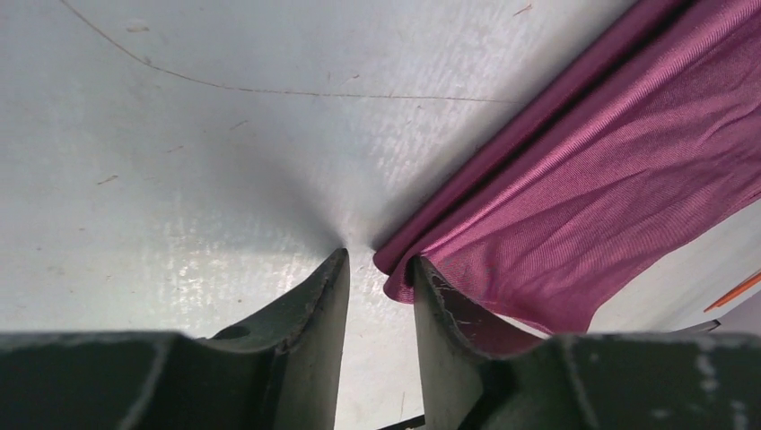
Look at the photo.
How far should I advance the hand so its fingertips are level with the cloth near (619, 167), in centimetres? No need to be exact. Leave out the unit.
5

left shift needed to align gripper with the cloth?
no

